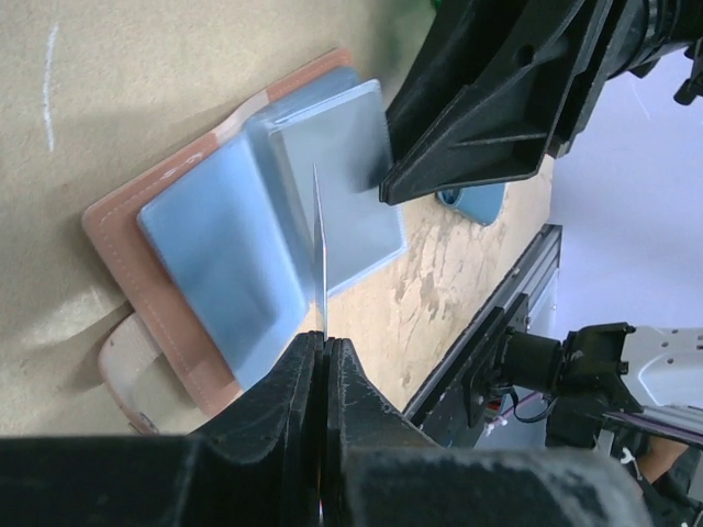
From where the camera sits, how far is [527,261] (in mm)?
640

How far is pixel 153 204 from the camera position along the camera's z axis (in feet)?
0.510

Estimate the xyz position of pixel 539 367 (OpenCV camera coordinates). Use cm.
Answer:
(20.3, 11.2, 50.5)

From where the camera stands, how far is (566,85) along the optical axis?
202 millimetres

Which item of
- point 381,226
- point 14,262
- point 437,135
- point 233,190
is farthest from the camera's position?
point 381,226

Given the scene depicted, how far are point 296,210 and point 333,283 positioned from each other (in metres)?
0.043

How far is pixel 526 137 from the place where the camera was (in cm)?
22.0

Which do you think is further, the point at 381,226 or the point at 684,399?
the point at 684,399

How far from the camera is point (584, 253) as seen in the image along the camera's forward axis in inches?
29.23

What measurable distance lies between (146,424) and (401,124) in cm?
17.2

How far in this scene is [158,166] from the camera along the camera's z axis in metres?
0.161

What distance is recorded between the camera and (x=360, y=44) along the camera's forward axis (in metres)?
0.260

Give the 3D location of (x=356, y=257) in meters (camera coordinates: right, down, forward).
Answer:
(0.002, -0.003, 0.237)

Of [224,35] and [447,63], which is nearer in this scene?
[224,35]

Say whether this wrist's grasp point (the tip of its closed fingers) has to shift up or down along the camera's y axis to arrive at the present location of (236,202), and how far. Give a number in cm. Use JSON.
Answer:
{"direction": "up", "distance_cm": 4.9}

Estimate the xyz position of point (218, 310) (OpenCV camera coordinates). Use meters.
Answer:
(-0.053, 0.019, 0.187)

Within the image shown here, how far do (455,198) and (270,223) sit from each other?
0.195 metres

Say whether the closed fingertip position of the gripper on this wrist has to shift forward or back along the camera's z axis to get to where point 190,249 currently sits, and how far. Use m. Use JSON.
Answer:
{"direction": "forward", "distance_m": 0.023}

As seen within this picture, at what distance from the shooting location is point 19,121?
133 millimetres

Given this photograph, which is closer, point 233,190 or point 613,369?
point 233,190

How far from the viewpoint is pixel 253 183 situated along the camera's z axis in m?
0.192

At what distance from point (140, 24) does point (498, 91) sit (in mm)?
138

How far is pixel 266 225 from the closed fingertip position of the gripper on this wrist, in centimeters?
7.4

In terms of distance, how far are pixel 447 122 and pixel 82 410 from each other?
0.180 metres

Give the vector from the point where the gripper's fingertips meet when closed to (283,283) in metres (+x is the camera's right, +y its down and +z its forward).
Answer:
(-0.023, -0.016, 0.071)

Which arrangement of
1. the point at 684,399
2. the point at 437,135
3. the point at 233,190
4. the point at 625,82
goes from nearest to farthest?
the point at 233,190
the point at 437,135
the point at 684,399
the point at 625,82

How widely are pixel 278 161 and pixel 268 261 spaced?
0.043 m
